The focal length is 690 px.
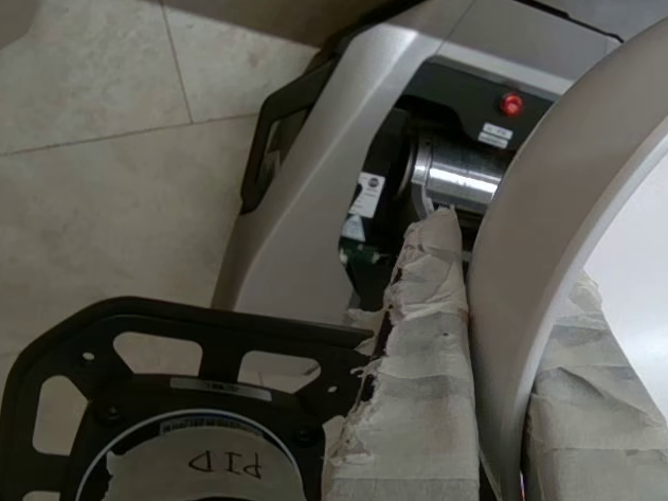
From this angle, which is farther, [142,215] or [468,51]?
[142,215]

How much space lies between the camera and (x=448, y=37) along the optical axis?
83.7 centimetres

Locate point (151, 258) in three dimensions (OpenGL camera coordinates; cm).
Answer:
(-29.8, -1.5, -120.1)

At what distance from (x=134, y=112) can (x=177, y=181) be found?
0.399 feet

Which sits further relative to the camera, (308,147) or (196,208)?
(196,208)

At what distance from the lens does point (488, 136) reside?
90.1 centimetres

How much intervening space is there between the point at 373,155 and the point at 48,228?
1.861ft

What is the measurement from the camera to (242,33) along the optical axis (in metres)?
1.068

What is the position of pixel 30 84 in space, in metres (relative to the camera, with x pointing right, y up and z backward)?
(-0.434, 0.239, -1.070)

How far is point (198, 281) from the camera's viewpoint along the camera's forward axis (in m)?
1.225

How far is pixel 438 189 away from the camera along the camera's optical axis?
3.185 ft

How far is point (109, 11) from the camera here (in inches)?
40.90

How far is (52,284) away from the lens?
3.947ft

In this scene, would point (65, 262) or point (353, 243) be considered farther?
point (65, 262)

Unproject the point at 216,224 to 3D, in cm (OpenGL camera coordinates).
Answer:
(-19.0, 4.3, -118.5)

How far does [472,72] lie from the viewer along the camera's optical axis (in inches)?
33.55

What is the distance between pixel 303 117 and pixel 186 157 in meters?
0.302

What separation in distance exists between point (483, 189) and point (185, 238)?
51.2 centimetres

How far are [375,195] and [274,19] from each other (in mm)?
324

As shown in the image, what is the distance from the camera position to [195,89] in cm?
109.4

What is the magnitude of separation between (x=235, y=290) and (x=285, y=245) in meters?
0.098
